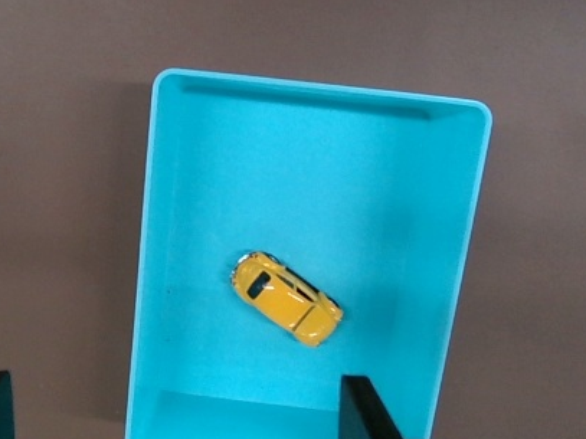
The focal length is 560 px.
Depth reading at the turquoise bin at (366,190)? around 20.0 inches
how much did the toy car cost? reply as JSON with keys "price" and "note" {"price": null, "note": "can't tell the price from a photo"}
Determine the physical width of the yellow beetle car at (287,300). around 1.8 inches
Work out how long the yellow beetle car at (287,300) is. around 4.1 inches
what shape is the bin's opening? It's a rectangle with rounded corners.
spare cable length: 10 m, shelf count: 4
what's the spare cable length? 10 m
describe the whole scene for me A bright blue rectangular bin sits on a brown surface, seen from above. Inside it is a single yellow toy car lying at an angle. Dark gripper parts show at the bottom and left edges of the photo.
